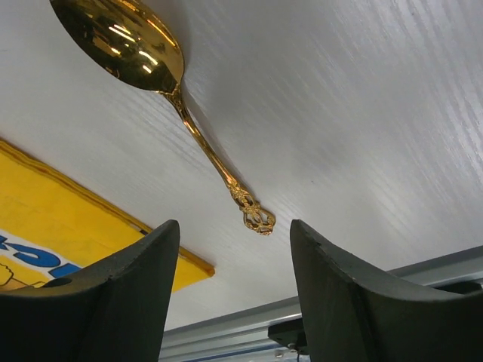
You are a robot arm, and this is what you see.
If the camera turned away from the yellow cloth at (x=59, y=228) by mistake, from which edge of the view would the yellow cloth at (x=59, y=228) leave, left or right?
Left
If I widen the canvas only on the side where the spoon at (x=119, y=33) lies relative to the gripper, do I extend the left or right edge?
Left
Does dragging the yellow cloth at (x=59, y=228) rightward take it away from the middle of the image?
No
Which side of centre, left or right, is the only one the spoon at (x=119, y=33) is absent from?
Right
